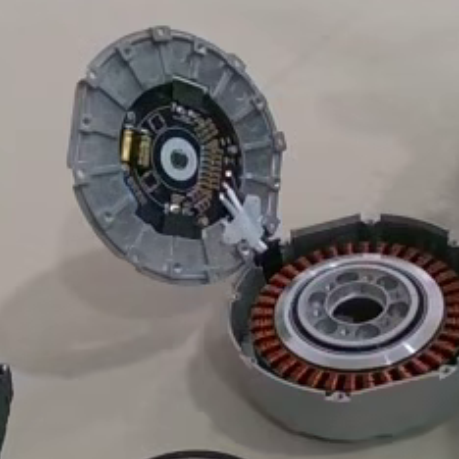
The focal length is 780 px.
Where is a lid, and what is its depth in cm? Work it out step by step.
Location: (175, 132)
Edge pixels: (166, 278), (185, 34)
Size in pixels = √((185 − 166)² + (278 − 34)²) = 245 px
Real size ≈ 8.3 cm
Distance = focal length × real size ÷ size in pixels = 780 × 8.3 ÷ 245 = 26.4 cm
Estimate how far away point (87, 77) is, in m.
0.240
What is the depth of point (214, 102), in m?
0.271
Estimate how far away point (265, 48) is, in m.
0.451
